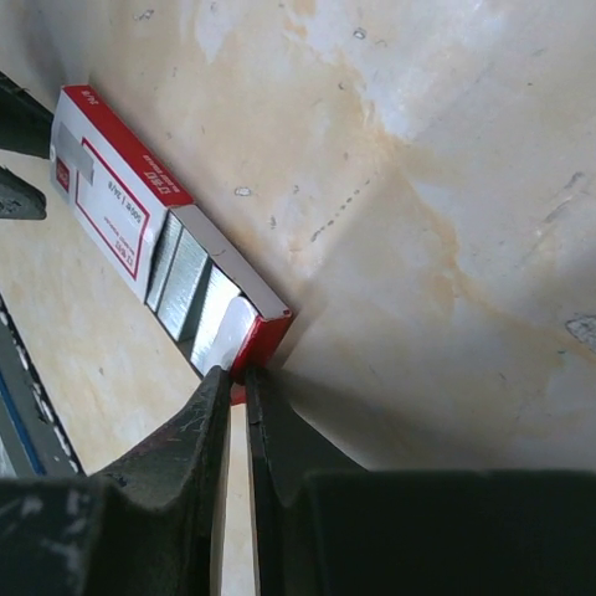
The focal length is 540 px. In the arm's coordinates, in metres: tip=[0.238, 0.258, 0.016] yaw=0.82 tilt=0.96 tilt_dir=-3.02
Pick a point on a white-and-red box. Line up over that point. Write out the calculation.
White-and-red box: pixel (118, 186)
Where the gripper would land: (255, 370)
Error right in the picture ≈ -0.047 m
Error up in the picture ≈ 0.048 m
Picture right, in the arm's axes = (cos(yaw), sin(yaw)) = (cos(0.82), sin(0.82)) = (0.682, 0.731)
Picture up, in the arm's axes = (-sin(yaw), cos(yaw)) = (-0.731, 0.682)
Move = error right × picture right + error up × picture up = -0.047 × (0.682, 0.731) + 0.048 × (-0.731, 0.682) = (-0.067, -0.002) m
Goal = tip + move = (0.238, 0.258) + (-0.067, -0.002) = (0.171, 0.256) m
Length of the move = √((-0.067)² + (-0.002)²) = 0.067 m
Already lined up (within 0.02 m)? 0.067 ≥ 0.02, so no
